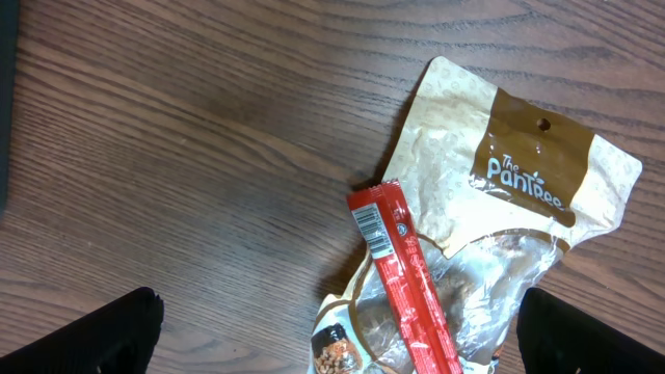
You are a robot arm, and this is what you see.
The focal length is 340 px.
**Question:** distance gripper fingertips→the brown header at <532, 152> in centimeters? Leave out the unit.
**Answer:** 16.1

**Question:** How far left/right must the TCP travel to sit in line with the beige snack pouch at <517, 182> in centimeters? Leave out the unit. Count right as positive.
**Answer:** +10.6

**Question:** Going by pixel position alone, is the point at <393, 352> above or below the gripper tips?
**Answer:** below

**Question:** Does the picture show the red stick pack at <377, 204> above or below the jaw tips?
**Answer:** above

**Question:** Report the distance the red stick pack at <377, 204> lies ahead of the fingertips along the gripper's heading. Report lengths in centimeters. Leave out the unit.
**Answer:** 10.6

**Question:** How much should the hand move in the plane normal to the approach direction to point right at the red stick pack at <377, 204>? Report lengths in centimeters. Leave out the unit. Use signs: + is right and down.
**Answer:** [+2.7, +2.5]

